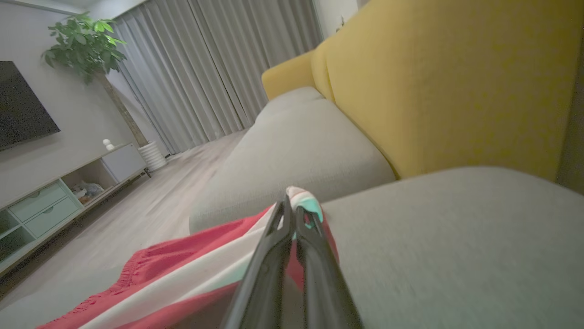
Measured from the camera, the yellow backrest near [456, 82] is 0.37 m away.
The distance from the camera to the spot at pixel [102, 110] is 2.82 m.
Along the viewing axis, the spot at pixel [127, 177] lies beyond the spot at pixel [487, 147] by 2.10 m.
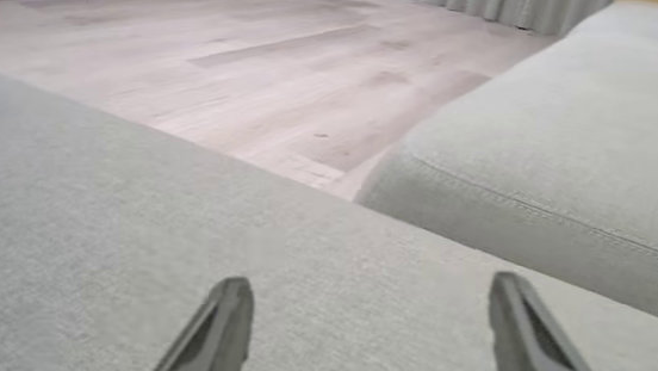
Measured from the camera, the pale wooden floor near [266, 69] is 1.89 m away.
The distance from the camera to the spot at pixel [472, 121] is 0.60 m.
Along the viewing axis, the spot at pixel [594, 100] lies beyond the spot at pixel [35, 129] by 0.32 m.
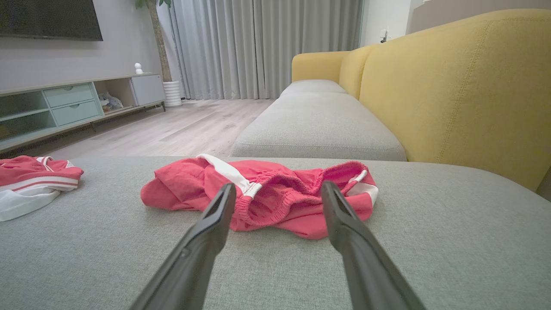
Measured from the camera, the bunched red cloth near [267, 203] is 0.24 m away.
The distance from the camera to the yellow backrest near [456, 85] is 0.49 m.
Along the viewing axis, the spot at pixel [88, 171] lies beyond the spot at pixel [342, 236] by 0.35 m.
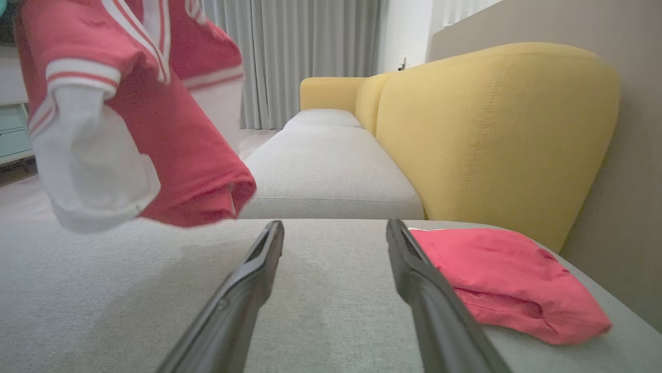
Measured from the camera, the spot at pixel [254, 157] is 0.87 m away.
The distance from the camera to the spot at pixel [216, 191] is 0.22 m.
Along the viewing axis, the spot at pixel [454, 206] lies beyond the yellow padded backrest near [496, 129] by 0.10 m.
